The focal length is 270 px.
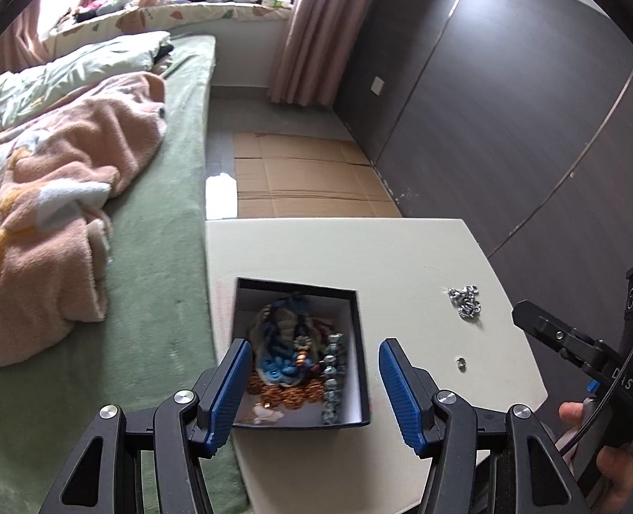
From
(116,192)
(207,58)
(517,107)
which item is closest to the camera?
(116,192)

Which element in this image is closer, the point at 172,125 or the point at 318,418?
the point at 318,418

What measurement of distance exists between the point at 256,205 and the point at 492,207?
80.9 cm

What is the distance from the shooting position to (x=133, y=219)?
0.913ft

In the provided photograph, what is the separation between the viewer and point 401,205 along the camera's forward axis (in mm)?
1147

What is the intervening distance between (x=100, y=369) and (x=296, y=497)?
20.9 centimetres

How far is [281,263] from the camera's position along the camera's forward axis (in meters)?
0.30

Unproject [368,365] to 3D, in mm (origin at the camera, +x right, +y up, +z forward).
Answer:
(53, -109, 256)

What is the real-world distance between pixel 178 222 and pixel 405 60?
4.070ft

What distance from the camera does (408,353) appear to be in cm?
27.6

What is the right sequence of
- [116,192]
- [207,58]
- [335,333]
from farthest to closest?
[207,58]
[116,192]
[335,333]

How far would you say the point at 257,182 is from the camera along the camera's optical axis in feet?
3.42

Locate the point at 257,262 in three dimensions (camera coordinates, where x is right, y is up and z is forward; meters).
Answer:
(-0.065, -0.006, 0.293)

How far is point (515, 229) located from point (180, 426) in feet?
2.85

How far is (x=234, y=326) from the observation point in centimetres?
19.0

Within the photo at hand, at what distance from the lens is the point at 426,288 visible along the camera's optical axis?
34.0 cm

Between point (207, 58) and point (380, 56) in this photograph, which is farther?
point (380, 56)

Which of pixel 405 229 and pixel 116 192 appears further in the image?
pixel 405 229

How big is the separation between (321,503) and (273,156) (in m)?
1.23

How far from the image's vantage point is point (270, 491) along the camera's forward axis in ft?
0.52

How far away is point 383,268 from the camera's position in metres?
0.34

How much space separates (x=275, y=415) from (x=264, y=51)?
172.9cm

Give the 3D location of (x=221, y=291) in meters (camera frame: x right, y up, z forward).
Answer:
(-0.095, -0.034, 0.260)
